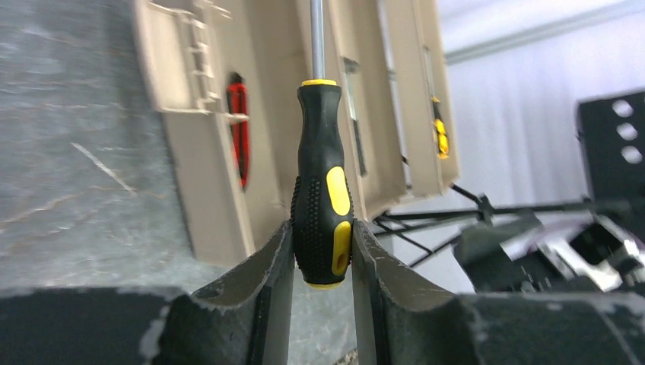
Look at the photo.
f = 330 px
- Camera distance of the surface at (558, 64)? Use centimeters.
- The surface at (558, 64) sits about 78.1 cm away.
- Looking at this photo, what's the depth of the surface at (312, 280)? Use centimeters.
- About 13.2 cm.
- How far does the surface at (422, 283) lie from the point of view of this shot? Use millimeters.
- It's roughly 77 mm from the lens.
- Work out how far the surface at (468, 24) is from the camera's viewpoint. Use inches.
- Somewhere near 30.7 in.
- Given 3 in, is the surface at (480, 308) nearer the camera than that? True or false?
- True
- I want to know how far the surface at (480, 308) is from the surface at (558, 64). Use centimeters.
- Estimated: 96.9 cm.
